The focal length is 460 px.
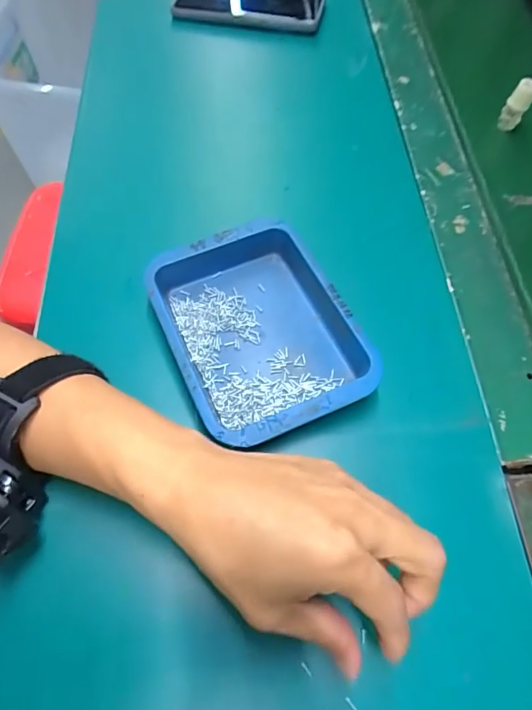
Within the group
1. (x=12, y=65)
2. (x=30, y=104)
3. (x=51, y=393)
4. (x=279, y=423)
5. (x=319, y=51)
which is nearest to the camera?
(x=51, y=393)

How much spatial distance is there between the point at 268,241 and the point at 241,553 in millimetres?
234

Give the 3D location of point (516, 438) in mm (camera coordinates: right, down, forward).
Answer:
(162, 55, 305)

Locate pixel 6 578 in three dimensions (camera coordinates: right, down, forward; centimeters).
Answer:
(-14.8, 12.7, 25.2)

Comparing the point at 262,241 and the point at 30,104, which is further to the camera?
the point at 30,104

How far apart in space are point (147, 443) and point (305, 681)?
0.151 meters

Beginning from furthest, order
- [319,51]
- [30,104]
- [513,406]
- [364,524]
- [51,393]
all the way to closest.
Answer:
[30,104], [319,51], [513,406], [51,393], [364,524]

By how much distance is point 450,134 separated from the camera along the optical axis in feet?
1.455

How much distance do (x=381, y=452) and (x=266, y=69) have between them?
47.2 cm

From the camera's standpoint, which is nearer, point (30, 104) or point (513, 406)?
point (513, 406)

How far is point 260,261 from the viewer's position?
0.362m

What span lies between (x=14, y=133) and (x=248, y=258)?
98.9 centimetres

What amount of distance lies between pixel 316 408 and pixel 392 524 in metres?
0.092

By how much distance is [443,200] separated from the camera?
400mm

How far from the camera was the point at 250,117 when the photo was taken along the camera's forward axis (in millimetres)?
643

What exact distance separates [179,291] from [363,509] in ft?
0.700

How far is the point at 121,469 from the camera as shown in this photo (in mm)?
212

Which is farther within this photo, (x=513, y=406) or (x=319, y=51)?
(x=319, y=51)

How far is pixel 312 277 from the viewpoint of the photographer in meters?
0.335

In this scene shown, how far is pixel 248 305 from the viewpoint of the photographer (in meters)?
0.342

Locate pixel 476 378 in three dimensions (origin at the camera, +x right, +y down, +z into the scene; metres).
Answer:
(0.144, 0.017, 0.324)

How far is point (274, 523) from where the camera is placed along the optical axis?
0.631ft

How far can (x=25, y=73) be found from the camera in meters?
1.100
